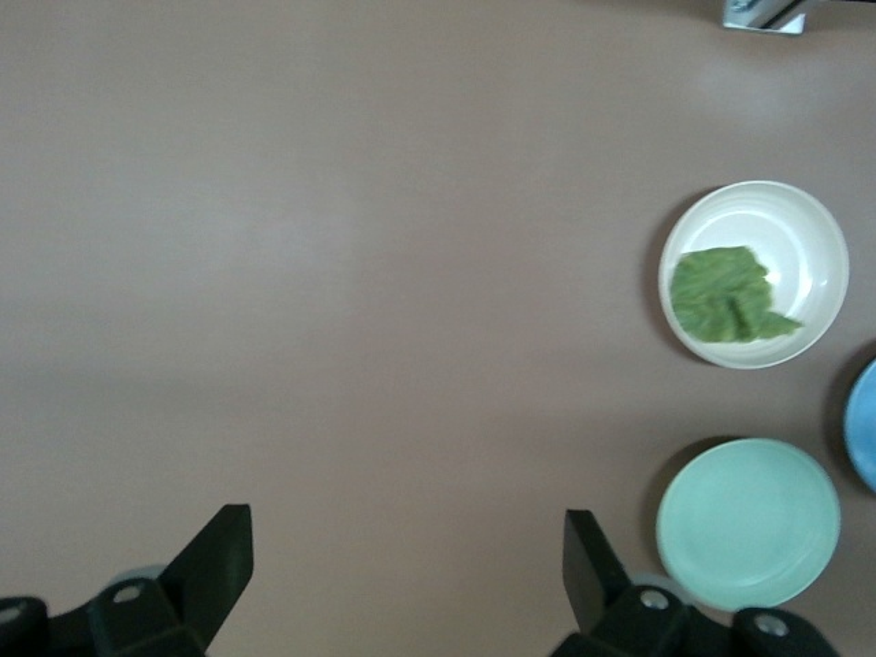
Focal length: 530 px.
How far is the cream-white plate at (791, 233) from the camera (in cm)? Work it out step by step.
True span: about 20.4 cm
Edges: (659, 274), (847, 274)
Span in pixels = 847 - 659 = 188 px
Distance from the camera = focal length * true span / span in pixels = 530 * 20.4 / 188 = 57.5 cm
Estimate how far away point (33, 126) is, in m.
0.570
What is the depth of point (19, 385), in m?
0.594
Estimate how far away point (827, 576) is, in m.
0.607
